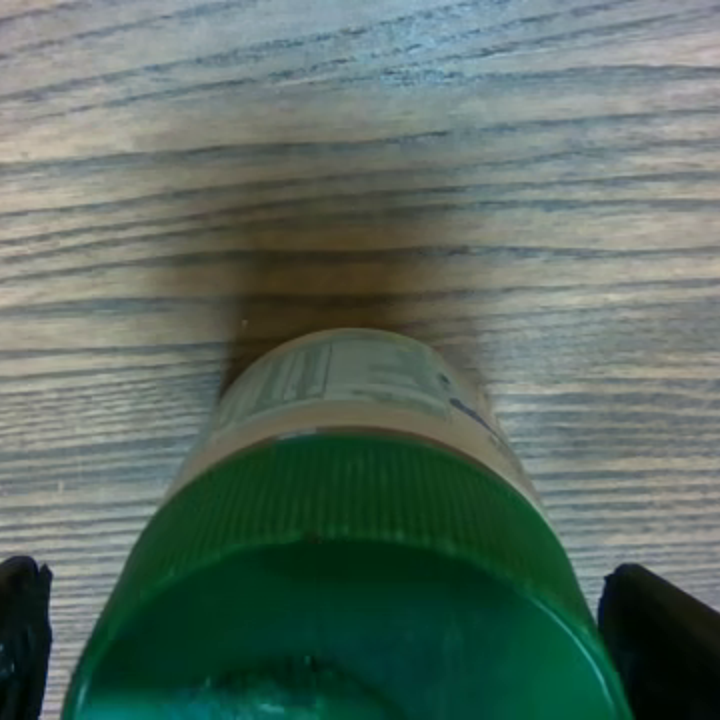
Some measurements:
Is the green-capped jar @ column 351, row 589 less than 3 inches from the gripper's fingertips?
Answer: Yes
